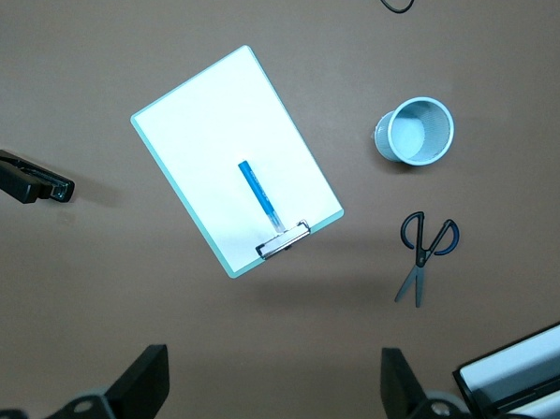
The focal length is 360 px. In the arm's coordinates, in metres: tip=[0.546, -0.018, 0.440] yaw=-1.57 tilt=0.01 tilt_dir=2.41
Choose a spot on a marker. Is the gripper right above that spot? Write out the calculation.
Marker: at (260, 195)
Where the gripper would land: (293, 229)
Error right in the image ≈ -0.052 m
Error up in the image ≈ 0.056 m
Image right, in the arm's axes = (cos(yaw), sin(yaw)) = (cos(-1.57), sin(-1.57)) = (0.001, -1.000)
Image up, in the arm's axes = (-sin(yaw), cos(yaw)) = (1.000, 0.001)
Move = error right × image right + error up × image up = -0.052 × (0.001, -1.000) + 0.056 × (1.000, 0.001) = (0.056, 0.052) m
Goal = tip + move = (0.546, -0.018) + (0.056, 0.052) = (0.602, 0.034) m
Length of the move = √(0.056² + 0.052²) = 0.076 m
Lined up (within 0.02 m)? 0.076 ≥ 0.02, so no
